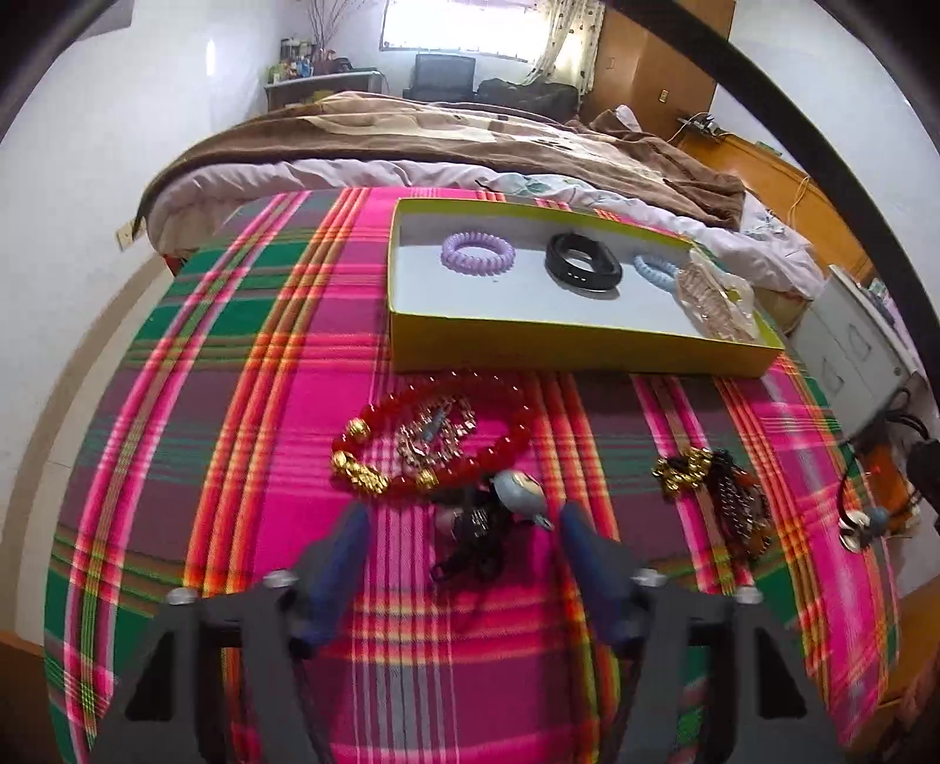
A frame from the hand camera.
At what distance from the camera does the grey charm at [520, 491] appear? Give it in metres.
0.116

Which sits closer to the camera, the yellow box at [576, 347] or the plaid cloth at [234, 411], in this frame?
plaid cloth

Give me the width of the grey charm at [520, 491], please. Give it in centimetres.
1.3

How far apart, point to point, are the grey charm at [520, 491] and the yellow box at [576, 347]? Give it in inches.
3.4

